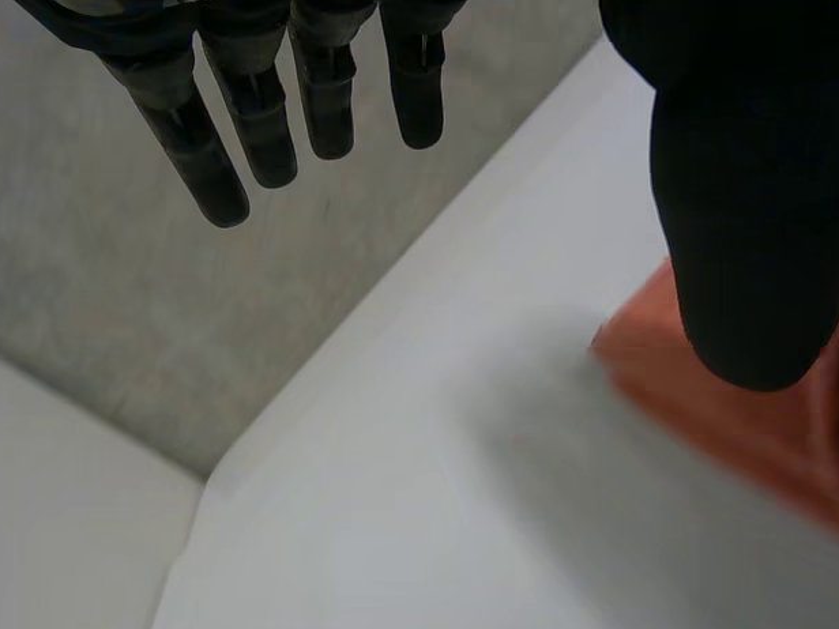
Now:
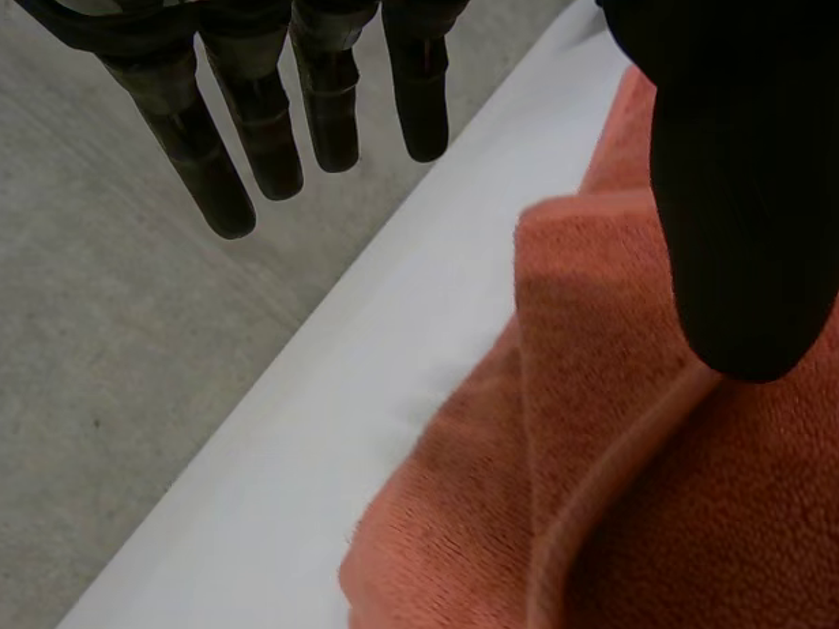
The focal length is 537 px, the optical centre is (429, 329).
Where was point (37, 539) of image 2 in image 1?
[280, 307]
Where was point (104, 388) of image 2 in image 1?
[330, 187]
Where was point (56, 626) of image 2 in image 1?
[293, 376]
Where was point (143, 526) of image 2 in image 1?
[358, 309]
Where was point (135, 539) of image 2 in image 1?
[352, 319]
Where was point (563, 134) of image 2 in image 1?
out of view
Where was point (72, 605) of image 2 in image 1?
[304, 362]
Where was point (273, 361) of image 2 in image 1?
[473, 177]
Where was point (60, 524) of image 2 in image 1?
[296, 298]
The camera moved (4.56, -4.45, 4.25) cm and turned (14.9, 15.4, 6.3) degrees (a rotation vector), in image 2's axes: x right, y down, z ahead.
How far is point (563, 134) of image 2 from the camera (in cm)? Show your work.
Match in image 1: out of view, so can't triangulate
Estimated depth ≈ 41.1 cm
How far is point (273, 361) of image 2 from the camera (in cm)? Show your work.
Match in image 1: (473, 177)
Lens distortion: small
Corrected for the turn = (473, 177) rotated by (-14.9, -15.4, -6.3) degrees = (319, 324)
Disparity in x = 319 - 273 = 46 px
Pixels from centre = 319 - 429 = -110 px
Depth = (focal length × move right - pixels from centre × move ahead) / disparity = (537 × 4.56 - (-110) × 4.25) / 46 = (2448.72 - (-467.5)) / 46 = 2916.22 / 46 = 63.4 cm
